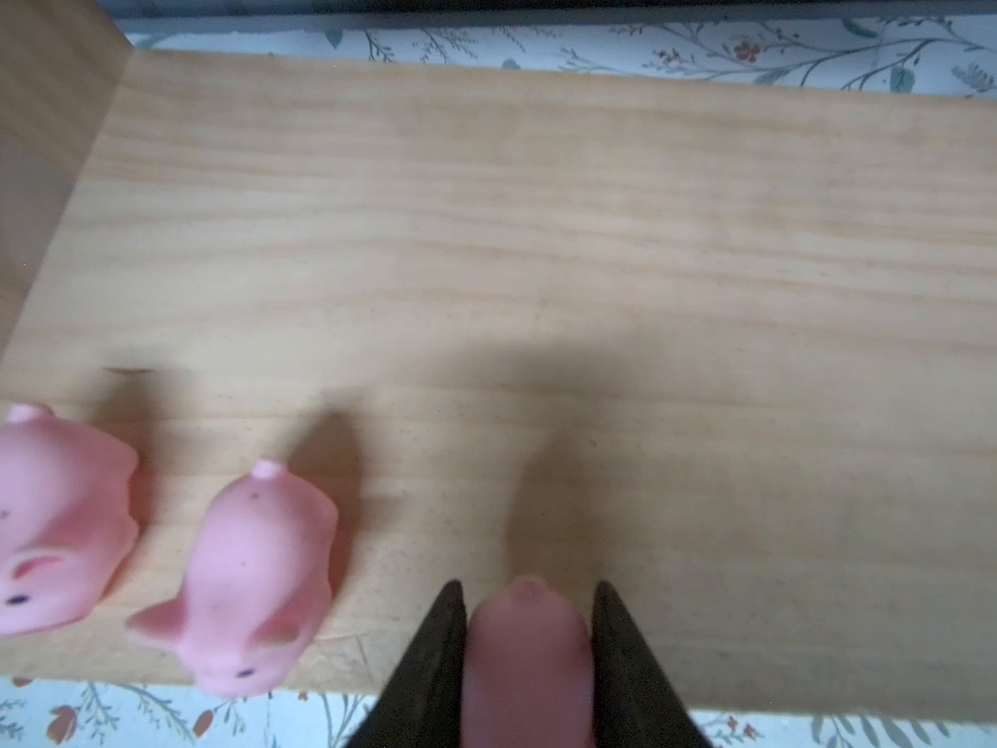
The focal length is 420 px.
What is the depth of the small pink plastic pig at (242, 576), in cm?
9.0
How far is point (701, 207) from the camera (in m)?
0.151
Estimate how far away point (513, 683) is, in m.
0.079
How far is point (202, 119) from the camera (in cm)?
15.7
